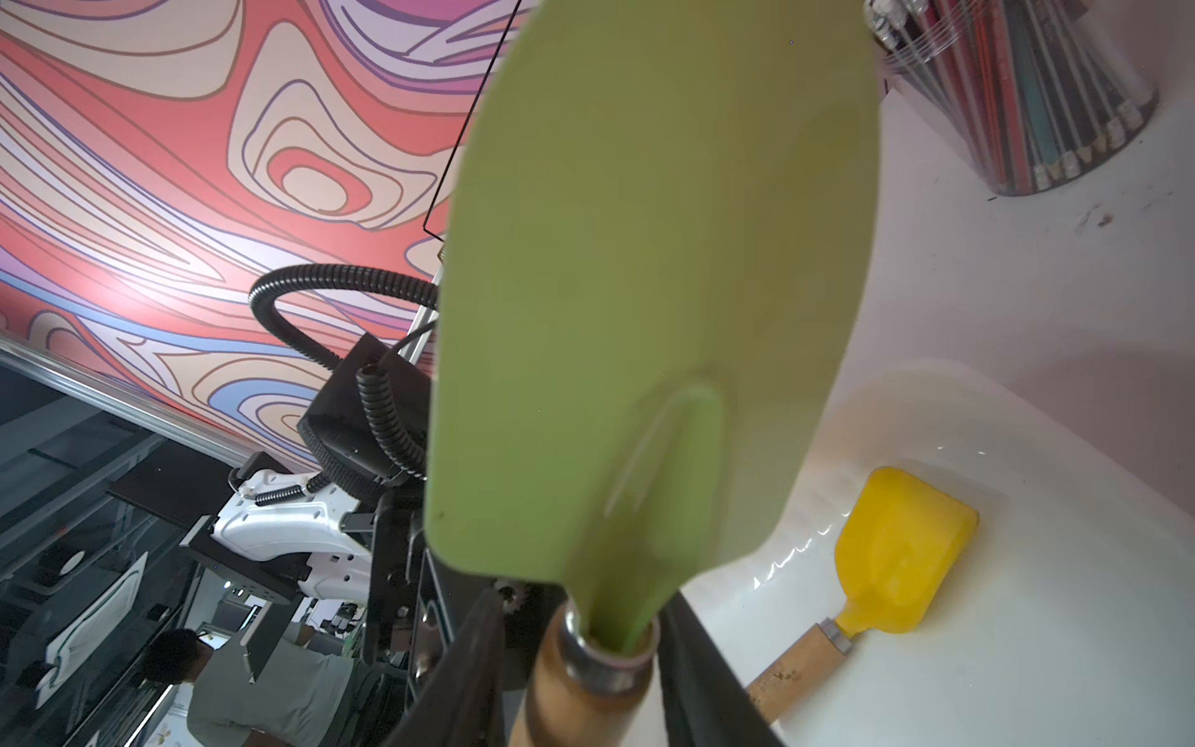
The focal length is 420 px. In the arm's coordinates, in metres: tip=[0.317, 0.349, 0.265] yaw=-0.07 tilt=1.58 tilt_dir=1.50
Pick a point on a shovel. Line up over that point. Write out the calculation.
Shovel: pixel (906, 533)
Where the gripper would land: below the image
Offset right in the image ≈ 0.029 m
Offset up in the image ≈ 0.126 m
Image right, in the arm's axes = (cos(yaw), sin(yaw)) = (cos(-0.07), sin(-0.07)) = (0.998, -0.070)
Image up, in the arm's axes = (-sin(yaw), cos(yaw)) = (0.070, 0.998)
Move = offset right × image right + offset up × image up = 0.029 × (0.998, -0.070) + 0.126 × (0.070, 0.998) = (0.038, 0.124) m
Target = tip + move = (0.317, 0.349) + (0.038, 0.124) = (0.355, 0.473) m
Length of the move = √(0.038² + 0.124²) = 0.130 m
Lined up to begin with (within 0.02 m)? 0.130 ≥ 0.02, so no
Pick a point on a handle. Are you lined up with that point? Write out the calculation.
Handle: pixel (811, 660)
Where the gripper would land: below the image
Offset right in the image ≈ -0.065 m
Offset up in the image ≈ 0.104 m
Image right, in the arm's axes = (cos(yaw), sin(yaw)) = (cos(-0.07), sin(-0.07)) = (0.998, -0.070)
Image up, in the arm's axes = (-sin(yaw), cos(yaw)) = (0.070, 0.998)
Move = offset right × image right + offset up × image up = -0.065 × (0.998, -0.070) + 0.104 × (0.070, 0.998) = (-0.058, 0.108) m
Target = tip + move = (0.317, 0.349) + (-0.058, 0.108) = (0.259, 0.457) m
Length of the move = √((-0.058)² + 0.108²) = 0.123 m
Lined up (within 0.02 m)? 0.123 ≥ 0.02, so no
